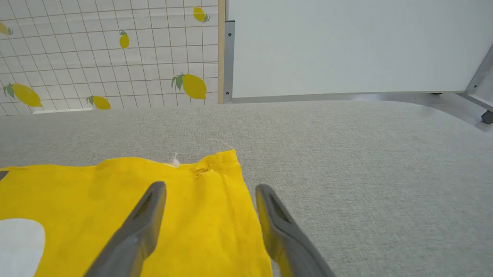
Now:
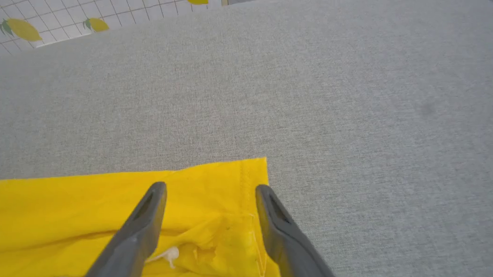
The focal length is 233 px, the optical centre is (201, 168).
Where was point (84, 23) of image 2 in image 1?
[87, 98]
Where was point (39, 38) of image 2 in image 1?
[40, 105]
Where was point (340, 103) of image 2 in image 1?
[360, 223]
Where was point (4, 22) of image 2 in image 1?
[10, 85]
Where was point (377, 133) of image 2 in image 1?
[411, 267]
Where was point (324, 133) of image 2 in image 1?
[348, 263]
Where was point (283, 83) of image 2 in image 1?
[291, 191]
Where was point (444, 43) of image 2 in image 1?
[449, 164]
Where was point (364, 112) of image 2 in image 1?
[389, 237]
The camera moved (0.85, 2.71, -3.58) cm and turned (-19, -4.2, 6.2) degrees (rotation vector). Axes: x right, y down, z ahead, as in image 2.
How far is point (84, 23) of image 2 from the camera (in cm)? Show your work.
In image 1: (87, 98)
Lens distortion: small
With the camera's turn undone = (87, 98) rotated by (19, 4.2, -6.2) degrees = (79, 20)
Disparity in x = 79 - 84 = -5 px, too small to triangulate
Estimated depth ~ 76.9 cm
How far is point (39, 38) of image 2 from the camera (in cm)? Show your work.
In image 1: (40, 105)
Lens distortion: too large to triangulate
Estimated depth ~ 79.7 cm
